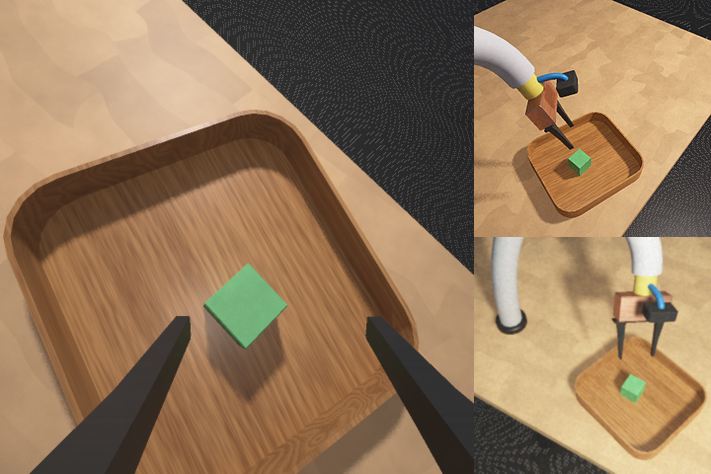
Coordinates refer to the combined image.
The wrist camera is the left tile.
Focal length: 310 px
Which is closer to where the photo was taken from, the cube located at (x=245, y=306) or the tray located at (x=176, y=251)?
the cube

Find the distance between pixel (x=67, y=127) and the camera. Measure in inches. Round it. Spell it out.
twelve inches

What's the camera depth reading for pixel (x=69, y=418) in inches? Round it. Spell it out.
nine inches

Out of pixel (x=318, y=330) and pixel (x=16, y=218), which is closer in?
pixel (x=16, y=218)

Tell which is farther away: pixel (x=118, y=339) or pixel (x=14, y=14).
pixel (x=14, y=14)

